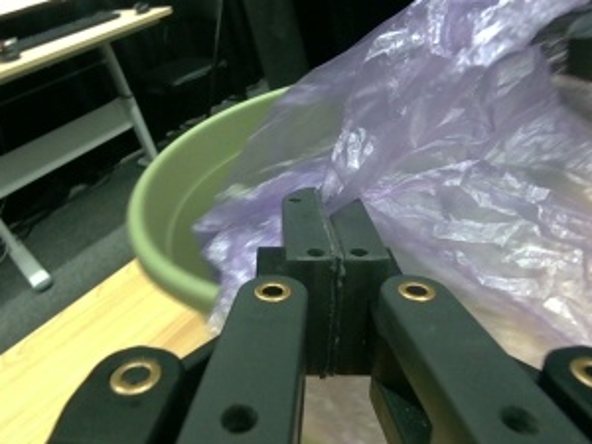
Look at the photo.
**The spot at pixel column 109, row 111 and the spot at pixel column 222, row 415: which is further from the camera?**
The spot at pixel column 109, row 111

**I want to know how far the spot at pixel column 85, row 129 is from the camera. Round it.**
About 1.9 m

**I need to know which of the spot at pixel column 58, row 275 and the spot at pixel column 127, row 302 is farther from the camera.**
The spot at pixel column 58, row 275

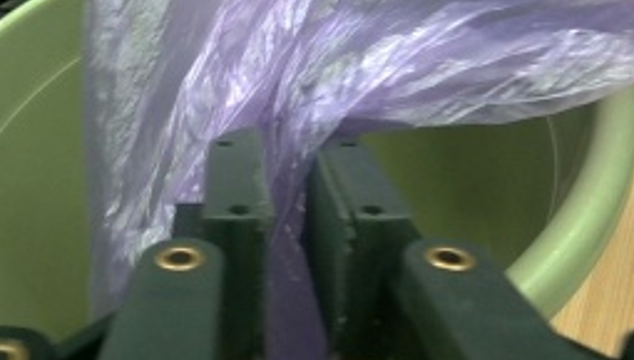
**The spot at pixel column 147, row 294 and the spot at pixel column 622, row 117: which is further from the camera?**
The spot at pixel column 622, row 117

**I want to know how far the spot at pixel column 257, row 45 is from the camera. Round it.**
About 0.1 m

**I need to know which of the spot at pixel column 386, row 150 and the spot at pixel column 540, row 28 is farther from the camera.**
The spot at pixel column 386, row 150

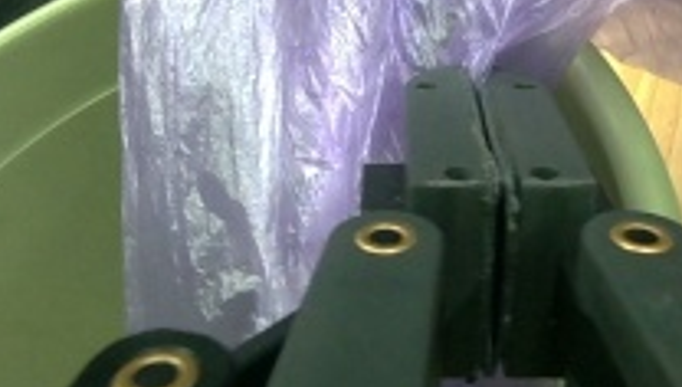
**The spot at pixel column 119, row 145 and the spot at pixel column 559, row 40: which is further from the camera?**
The spot at pixel column 119, row 145

**I want to know how far the spot at pixel column 503, row 4 is from the camera. Round it.**
About 0.1 m

**I need to know which of the spot at pixel column 47, row 257 and the spot at pixel column 483, row 57 is farther from the camera.**
The spot at pixel column 47, row 257

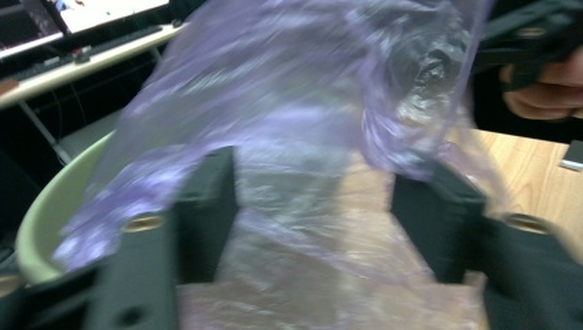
**The spot at pixel column 132, row 22 and the wooden tabletop at column 543, row 165: which is further from the camera?**
The spot at pixel column 132, row 22

**I want to know how far the spot at pixel column 35, row 186 is from the camera. Round it.**
About 1.4 m

**I need to know which of the spot at pixel column 136, row 83 and the spot at pixel column 79, row 169 is farther from the camera.**
The spot at pixel column 136, row 83

